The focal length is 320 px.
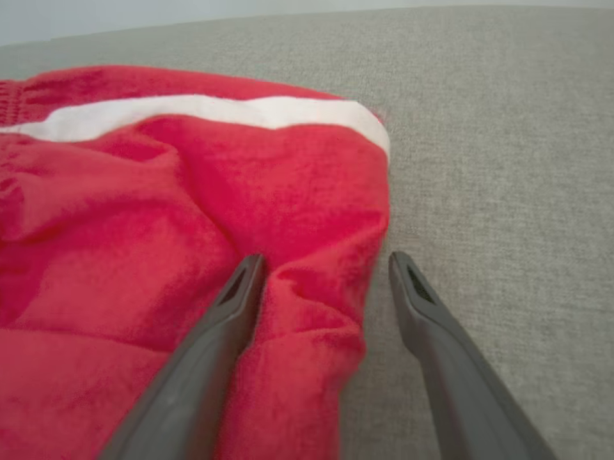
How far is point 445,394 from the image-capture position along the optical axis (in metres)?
0.062

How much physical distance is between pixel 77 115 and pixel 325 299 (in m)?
0.117

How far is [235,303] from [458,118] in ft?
0.436

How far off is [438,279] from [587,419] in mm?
57

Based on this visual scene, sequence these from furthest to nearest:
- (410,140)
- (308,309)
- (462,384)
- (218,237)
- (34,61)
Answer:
1. (34,61)
2. (410,140)
3. (218,237)
4. (308,309)
5. (462,384)

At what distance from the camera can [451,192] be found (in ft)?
0.405

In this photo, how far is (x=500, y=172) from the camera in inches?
4.89

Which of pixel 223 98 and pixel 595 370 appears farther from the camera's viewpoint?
pixel 223 98

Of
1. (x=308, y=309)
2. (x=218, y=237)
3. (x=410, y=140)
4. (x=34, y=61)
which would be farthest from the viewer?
(x=34, y=61)

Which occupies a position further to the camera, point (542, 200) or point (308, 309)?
point (542, 200)

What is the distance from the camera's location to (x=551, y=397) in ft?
0.258

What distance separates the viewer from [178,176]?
0.364 feet

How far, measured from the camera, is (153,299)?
0.092 metres

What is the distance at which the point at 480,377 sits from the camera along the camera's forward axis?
0.061 meters

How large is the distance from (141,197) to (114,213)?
1.0 centimetres

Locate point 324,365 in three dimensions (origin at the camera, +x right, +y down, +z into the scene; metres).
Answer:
(0.004, 0.034, 0.076)

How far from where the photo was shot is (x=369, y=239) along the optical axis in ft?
0.312

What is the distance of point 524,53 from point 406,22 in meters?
0.091

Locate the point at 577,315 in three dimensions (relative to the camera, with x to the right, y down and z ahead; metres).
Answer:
(0.085, 0.027, 0.088)

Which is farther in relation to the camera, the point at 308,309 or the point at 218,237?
the point at 218,237

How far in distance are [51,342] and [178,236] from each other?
0.141 feet

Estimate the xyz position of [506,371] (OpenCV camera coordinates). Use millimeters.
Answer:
(59, 42, 85)

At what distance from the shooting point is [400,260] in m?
0.100
